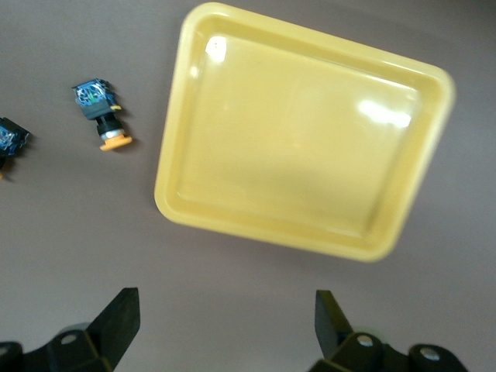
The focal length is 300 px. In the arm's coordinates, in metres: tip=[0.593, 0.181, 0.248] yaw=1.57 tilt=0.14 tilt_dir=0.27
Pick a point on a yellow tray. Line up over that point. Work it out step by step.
Yellow tray: at (302, 133)
Going straight down, the gripper lands at: (232, 184)
Gap right in the image ~ 0.093 m
Gap up in the image ~ 0.067 m
Image right, in the arm's axes = (cos(yaw), sin(yaw)) = (cos(1.57), sin(1.57)) = (0.001, 1.000)
Image up, in the arm's axes = (-sin(yaw), cos(yaw)) = (-1.000, 0.001)
Move = gap right * image right + gap up * image up = 0.093 * (0.001, 1.000) + 0.067 * (-1.000, 0.001) = (-0.067, 0.093) m
Goal = tip + move = (0.593, 0.181) + (-0.067, 0.093) = (0.526, 0.274) m
Length of the move = sqrt((-0.067)**2 + 0.093**2) = 0.115 m
Lined up before moving (within 0.02 m)? 0.115 >= 0.02, so no
